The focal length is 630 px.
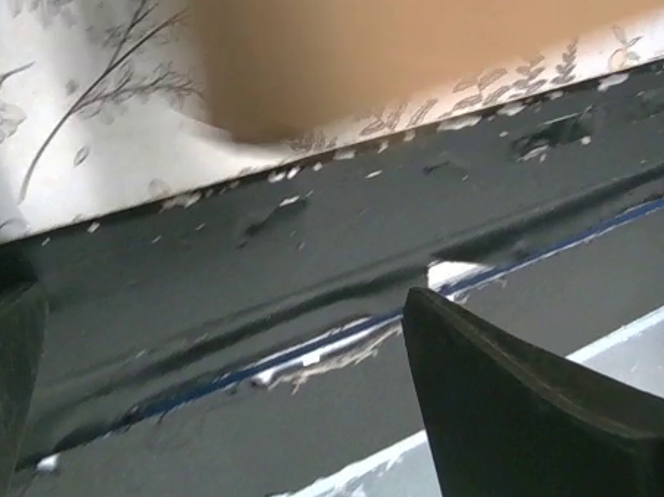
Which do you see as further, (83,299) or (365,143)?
(365,143)

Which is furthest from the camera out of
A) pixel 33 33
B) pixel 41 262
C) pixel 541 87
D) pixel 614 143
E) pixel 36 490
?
pixel 614 143

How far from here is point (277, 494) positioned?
0.22 metres

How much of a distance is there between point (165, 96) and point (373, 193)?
0.07m

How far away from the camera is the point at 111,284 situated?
0.501ft

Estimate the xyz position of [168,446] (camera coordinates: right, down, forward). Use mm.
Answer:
(-48, 58, 183)

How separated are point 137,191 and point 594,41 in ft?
0.53

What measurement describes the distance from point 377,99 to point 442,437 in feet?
0.30

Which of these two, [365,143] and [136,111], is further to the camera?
[365,143]

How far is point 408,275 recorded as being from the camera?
21.4cm

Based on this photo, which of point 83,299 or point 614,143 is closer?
point 83,299

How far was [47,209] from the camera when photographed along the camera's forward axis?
0.14m

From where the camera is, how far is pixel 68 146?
5.24 inches

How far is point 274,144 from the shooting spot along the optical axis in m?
0.16

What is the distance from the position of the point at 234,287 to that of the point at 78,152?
0.06m

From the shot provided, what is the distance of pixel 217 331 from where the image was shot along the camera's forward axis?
0.582ft

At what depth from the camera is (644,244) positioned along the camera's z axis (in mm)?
289

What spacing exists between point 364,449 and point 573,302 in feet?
0.35

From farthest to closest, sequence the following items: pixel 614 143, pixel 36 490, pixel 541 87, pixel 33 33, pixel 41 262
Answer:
pixel 614 143 > pixel 541 87 > pixel 36 490 > pixel 41 262 > pixel 33 33

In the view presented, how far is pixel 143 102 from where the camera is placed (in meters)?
0.14

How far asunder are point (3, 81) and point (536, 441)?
0.12m

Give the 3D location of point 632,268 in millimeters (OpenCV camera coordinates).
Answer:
(126, 8, 290)

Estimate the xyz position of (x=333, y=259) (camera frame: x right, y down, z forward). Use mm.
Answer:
(0, 3, 192)
